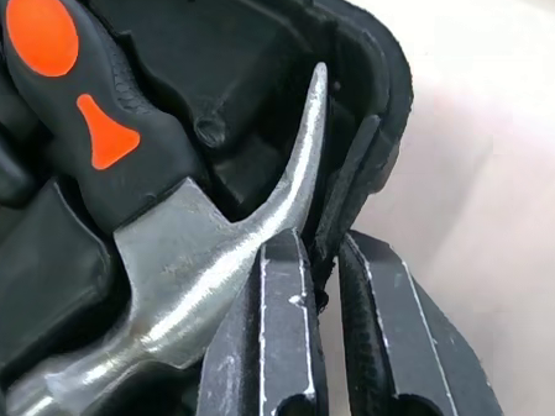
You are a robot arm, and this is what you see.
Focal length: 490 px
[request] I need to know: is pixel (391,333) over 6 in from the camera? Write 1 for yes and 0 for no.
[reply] 0
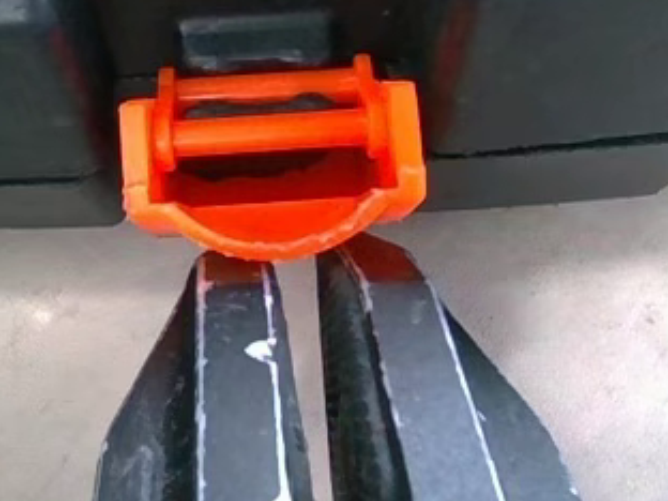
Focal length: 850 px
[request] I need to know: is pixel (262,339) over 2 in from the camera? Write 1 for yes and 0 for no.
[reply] 1
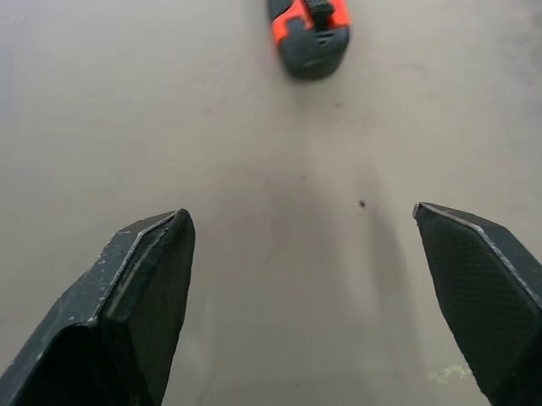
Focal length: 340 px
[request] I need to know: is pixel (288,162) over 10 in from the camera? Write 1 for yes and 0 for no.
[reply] 0
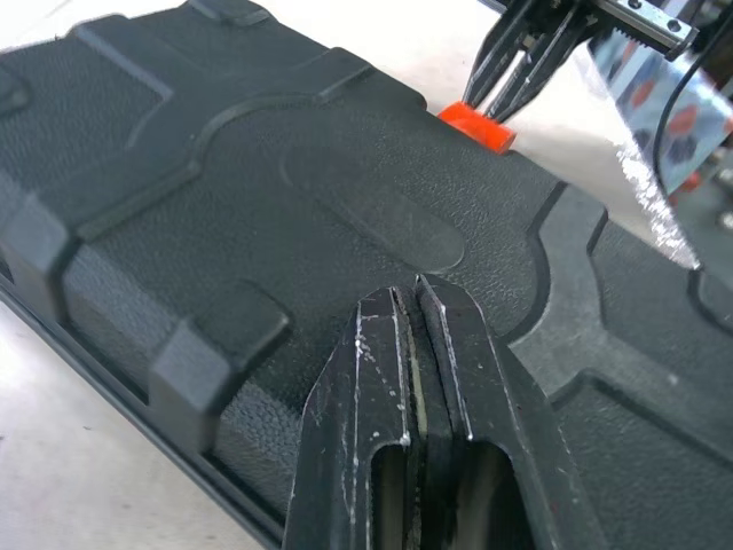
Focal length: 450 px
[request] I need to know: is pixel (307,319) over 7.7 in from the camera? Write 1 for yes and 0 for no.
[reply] 0
